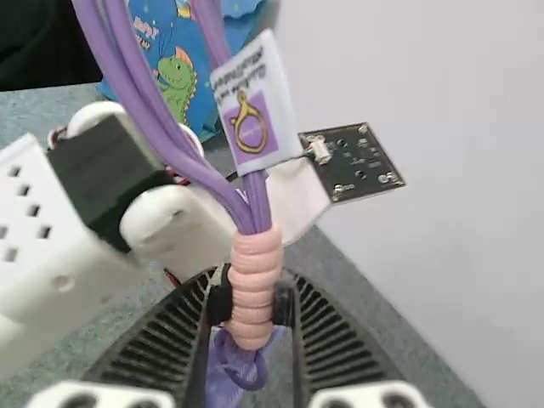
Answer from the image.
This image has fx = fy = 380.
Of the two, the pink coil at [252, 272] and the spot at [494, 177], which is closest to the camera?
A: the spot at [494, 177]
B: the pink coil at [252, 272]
B: the pink coil at [252, 272]
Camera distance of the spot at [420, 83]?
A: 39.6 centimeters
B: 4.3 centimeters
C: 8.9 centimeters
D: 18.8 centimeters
A: 39.6 centimeters
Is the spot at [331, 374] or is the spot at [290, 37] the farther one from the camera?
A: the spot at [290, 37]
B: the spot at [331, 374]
A: the spot at [290, 37]
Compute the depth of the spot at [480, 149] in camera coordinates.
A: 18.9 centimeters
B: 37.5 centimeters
B: 37.5 centimeters
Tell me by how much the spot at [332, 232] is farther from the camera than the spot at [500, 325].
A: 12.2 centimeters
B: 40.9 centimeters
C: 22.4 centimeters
A: 12.2 centimeters
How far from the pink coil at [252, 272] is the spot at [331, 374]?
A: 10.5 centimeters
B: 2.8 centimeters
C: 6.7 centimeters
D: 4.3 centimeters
D: 4.3 centimeters
